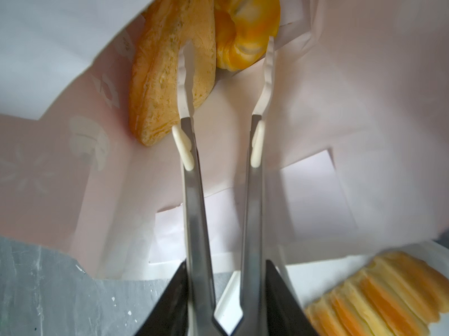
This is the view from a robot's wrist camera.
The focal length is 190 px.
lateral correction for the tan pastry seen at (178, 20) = left
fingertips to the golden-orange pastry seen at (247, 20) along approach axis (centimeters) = 12.0
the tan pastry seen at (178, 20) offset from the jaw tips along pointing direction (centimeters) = 12.3
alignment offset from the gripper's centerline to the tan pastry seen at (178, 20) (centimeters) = left by 3.6 / up by 11.5
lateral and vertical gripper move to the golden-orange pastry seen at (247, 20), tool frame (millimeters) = right by 20 / up by 115
